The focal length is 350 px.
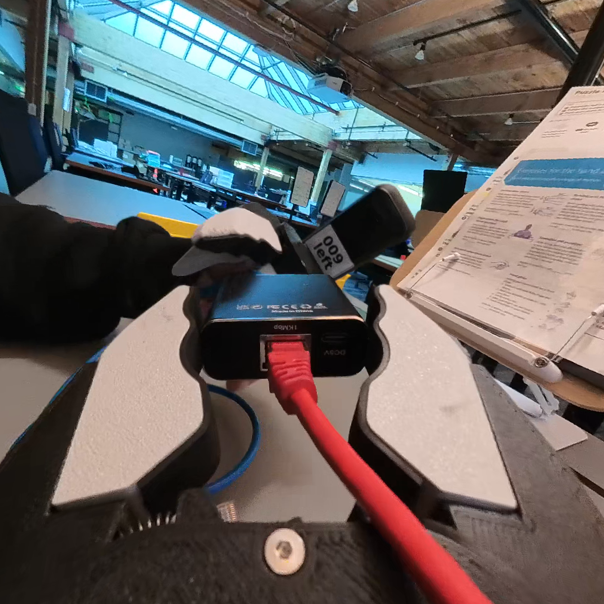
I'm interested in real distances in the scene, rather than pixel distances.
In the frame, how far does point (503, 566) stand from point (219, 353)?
8.1 centimetres

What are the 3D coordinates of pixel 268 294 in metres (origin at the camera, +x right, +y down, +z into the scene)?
(-0.013, -0.002, 0.123)

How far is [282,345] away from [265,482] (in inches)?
6.70

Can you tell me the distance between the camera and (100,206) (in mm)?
974

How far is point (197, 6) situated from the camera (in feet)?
14.677

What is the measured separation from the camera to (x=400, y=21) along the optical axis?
4370mm

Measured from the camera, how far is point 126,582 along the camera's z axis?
4.4 centimetres

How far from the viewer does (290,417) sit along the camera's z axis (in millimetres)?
316

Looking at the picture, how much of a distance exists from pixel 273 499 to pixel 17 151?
141.5 cm

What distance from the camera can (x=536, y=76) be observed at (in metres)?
4.950

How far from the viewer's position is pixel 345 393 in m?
0.394

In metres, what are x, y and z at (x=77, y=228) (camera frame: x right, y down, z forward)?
(-0.195, -0.063, 0.291)

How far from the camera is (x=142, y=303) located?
0.963 ft

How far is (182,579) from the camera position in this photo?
0.045 metres

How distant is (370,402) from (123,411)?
0.055 metres

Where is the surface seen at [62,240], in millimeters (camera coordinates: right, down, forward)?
(-201, -51, 279)
